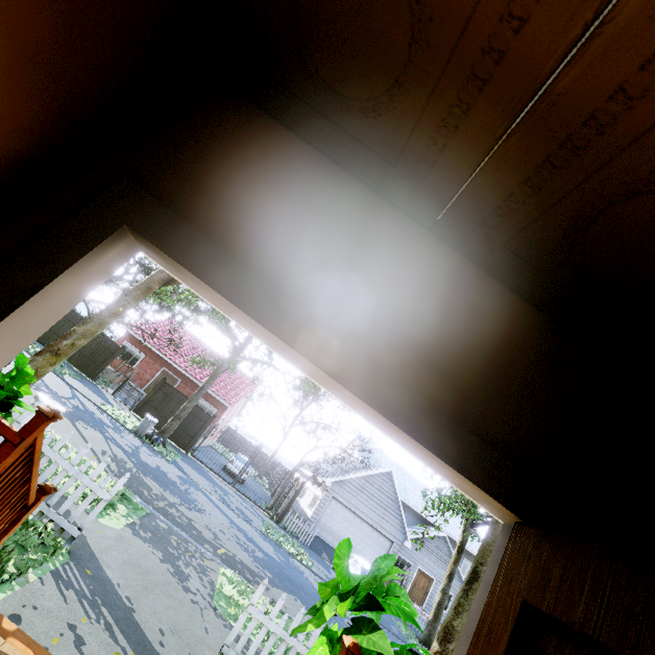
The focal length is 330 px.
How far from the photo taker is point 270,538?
1523 cm

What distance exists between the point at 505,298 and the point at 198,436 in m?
21.3

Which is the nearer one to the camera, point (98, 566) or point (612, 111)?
point (612, 111)

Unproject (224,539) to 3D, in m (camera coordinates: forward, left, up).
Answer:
(10.75, 3.32, -6.85)

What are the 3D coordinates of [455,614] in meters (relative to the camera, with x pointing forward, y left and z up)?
(7.90, -3.04, -6.84)

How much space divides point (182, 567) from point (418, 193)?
8.58 metres

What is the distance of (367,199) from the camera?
1.23m

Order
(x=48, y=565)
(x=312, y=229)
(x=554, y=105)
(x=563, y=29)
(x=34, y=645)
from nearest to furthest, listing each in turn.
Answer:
1. (x=563, y=29)
2. (x=554, y=105)
3. (x=312, y=229)
4. (x=34, y=645)
5. (x=48, y=565)

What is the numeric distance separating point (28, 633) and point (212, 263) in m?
4.70

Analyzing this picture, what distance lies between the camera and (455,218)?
1.15 metres

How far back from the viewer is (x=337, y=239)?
114 centimetres

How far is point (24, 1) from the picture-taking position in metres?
0.72

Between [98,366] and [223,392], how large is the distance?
8.71 meters

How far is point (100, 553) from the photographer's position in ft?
17.8

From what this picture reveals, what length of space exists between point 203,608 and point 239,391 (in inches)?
884

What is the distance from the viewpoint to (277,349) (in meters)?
1.08

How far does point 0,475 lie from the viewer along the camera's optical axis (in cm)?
251

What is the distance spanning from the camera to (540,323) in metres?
1.20

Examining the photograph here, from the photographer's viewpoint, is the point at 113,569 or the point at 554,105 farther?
the point at 113,569

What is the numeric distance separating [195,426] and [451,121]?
21.7 meters

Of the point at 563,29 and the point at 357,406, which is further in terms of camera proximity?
the point at 357,406

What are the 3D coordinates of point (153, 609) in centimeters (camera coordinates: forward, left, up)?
(506, 264, -429)

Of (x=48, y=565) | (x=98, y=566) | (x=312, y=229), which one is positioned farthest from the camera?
(x=98, y=566)
